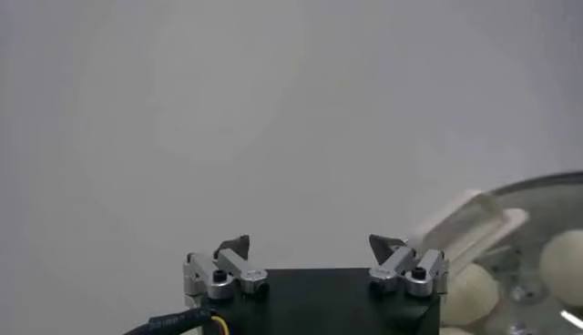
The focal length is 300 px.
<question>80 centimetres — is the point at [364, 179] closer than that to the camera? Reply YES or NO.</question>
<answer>YES</answer>
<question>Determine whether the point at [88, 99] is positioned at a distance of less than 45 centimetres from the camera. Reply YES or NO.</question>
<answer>NO</answer>
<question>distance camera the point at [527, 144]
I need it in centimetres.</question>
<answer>60.1</answer>
